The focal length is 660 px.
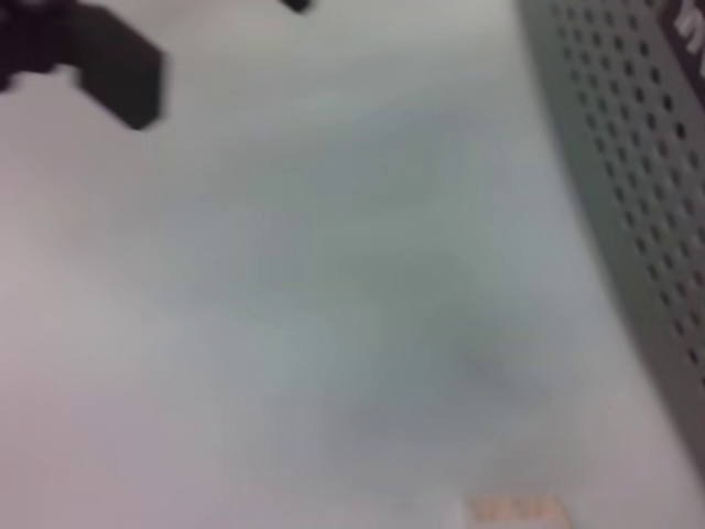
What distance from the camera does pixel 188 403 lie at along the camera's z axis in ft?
0.82

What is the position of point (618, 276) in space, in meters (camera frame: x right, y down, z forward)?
(0.099, 0.003, 0.256)

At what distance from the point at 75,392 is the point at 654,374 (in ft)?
0.70

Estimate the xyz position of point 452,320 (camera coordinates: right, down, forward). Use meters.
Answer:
(0.037, 0.021, 0.264)

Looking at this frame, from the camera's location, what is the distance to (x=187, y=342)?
0.26 metres

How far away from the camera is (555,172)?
11.36 inches

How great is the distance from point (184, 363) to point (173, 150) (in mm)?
92

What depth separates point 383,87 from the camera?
30.1 cm

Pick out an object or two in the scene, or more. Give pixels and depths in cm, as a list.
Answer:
- pale block (517,510): 23.8 cm

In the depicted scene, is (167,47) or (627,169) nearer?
(627,169)

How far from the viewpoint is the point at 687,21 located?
18.8cm

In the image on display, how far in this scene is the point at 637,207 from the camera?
232 mm

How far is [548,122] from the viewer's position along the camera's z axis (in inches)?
11.33

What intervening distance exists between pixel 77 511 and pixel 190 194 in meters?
0.13

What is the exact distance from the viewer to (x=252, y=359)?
25.5 centimetres

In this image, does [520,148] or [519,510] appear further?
[520,148]

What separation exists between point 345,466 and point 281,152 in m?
0.13
